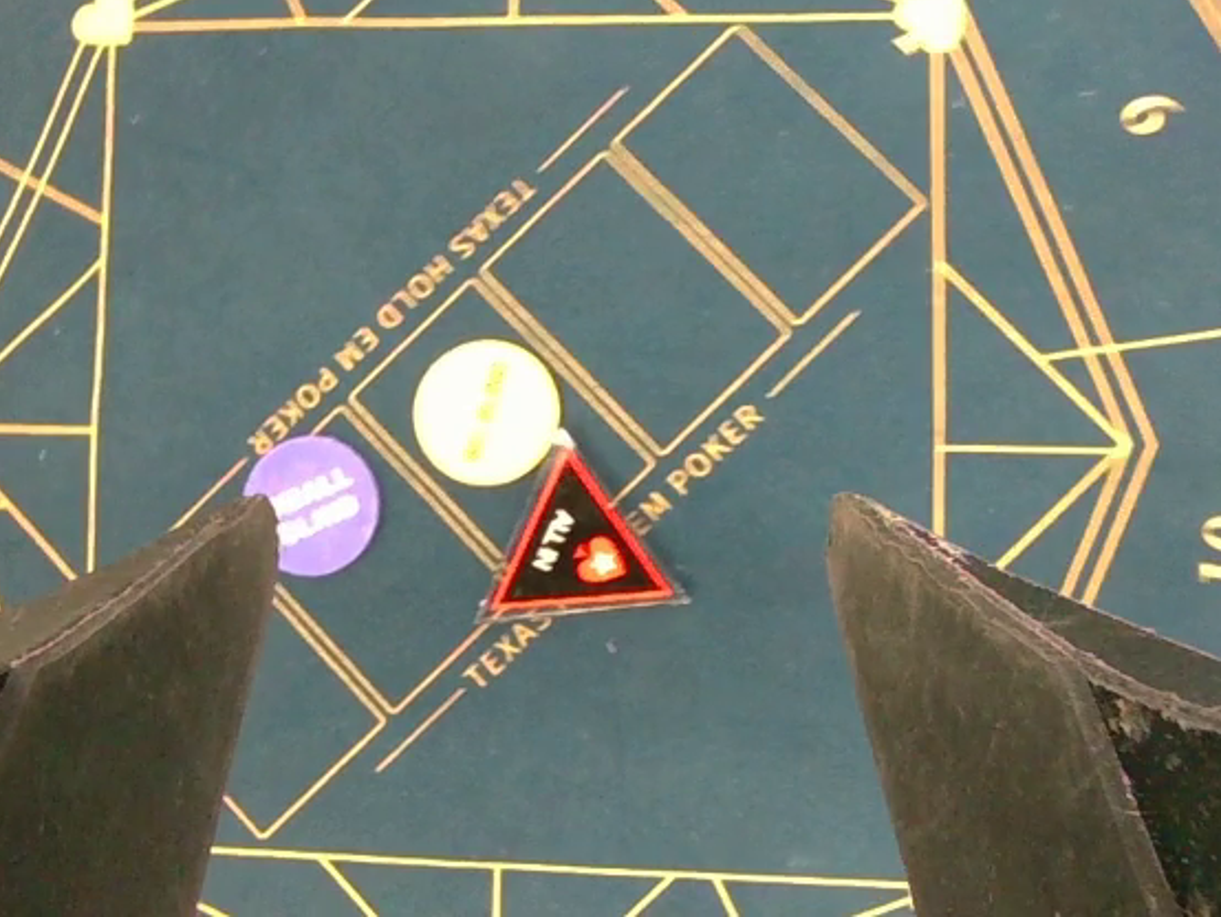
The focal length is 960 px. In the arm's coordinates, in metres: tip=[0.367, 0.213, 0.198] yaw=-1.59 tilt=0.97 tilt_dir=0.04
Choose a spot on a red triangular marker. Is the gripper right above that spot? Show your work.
Red triangular marker: at (580, 565)
Where the gripper would land: (597, 561)
Error right in the picture ≈ -0.006 m
Error up in the picture ≈ -0.001 m
Picture right, in the arm's axes = (cos(yaw), sin(yaw)) = (cos(-1.59), sin(-1.59)) = (-0.019, -1.000)
Picture up, in the arm's axes = (-sin(yaw), cos(yaw)) = (1.000, -0.019)
Move = error right * picture right + error up * picture up = -0.006 * (-0.019, -1.000) + (-0.001) * (1.000, -0.019) = (-0.001, 0.006) m
New position = tip + move = (0.367, 0.213) + (-0.001, 0.006) = (0.366, 0.219) m
Distance to move = sqrt((-0.001)^2 + 0.006^2) = 0.006 m
Lined up (within 0.02 m)? 0.006 < 0.02, so yes
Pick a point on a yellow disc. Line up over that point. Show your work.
Yellow disc: at (488, 408)
Where the gripper would land: (597, 561)
Error right in the picture ≈ -0.036 m
Error up in the picture ≈ 0.050 m
Picture right, in the arm's axes = (cos(yaw), sin(yaw)) = (cos(-1.59), sin(-1.59)) = (-0.019, -1.000)
Picture up, in the arm's axes = (-sin(yaw), cos(yaw)) = (1.000, -0.019)
Move = error right * picture right + error up * picture up = -0.036 * (-0.019, -1.000) + 0.050 * (1.000, -0.019) = (0.051, 0.035) m
New position = tip + move = (0.367, 0.213) + (0.051, 0.035) = (0.418, 0.248) m
Distance to move = sqrt(0.051^2 + 0.035^2) = 0.062 m
Lined up already (within 0.02 m)? 0.062 >= 0.02, so no
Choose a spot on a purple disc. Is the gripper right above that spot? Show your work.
Purple disc: at (314, 477)
Where the gripper would land: (597, 561)
Error right in the picture ≈ -0.097 m
Error up in the picture ≈ 0.028 m
Picture right, in the arm's axes = (cos(yaw), sin(yaw)) = (cos(-1.59), sin(-1.59)) = (-0.019, -1.000)
Picture up, in the arm's axes = (-sin(yaw), cos(yaw)) = (1.000, -0.019)
Move = error right * picture right + error up * picture up = -0.097 * (-0.019, -1.000) + 0.028 * (1.000, -0.019) = (0.030, 0.096) m
New position = tip + move = (0.367, 0.213) + (0.030, 0.096) = (0.397, 0.309) m
Distance to move = sqrt(0.030^2 + 0.096^2) = 0.101 m
Lined up (within 0.02 m)? 0.101 >= 0.02, so no
